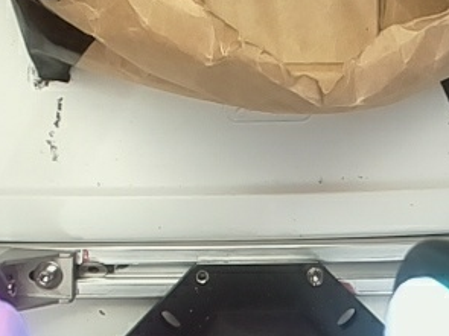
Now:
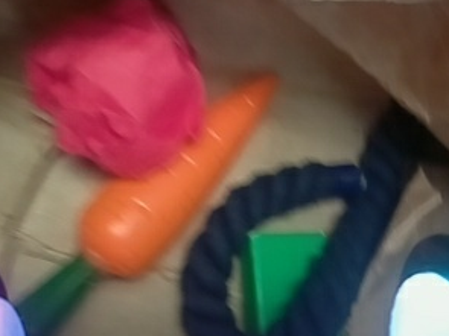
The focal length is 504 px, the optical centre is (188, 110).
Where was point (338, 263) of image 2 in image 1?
out of view
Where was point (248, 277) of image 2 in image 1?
out of view
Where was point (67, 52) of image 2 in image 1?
out of view
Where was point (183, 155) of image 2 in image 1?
out of view
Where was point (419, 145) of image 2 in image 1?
out of view
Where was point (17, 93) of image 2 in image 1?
out of view
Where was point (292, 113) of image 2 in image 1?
out of view
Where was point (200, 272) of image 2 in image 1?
out of view
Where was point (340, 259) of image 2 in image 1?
out of view
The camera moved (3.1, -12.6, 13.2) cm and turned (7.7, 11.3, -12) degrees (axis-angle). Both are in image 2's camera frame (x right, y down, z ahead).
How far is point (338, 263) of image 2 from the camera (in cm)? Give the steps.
In image 1: out of view, so can't triangulate
Depth ≈ 16.4 cm
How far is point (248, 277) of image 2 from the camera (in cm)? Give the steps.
In image 1: out of view, so can't triangulate
Depth ≈ 17.0 cm
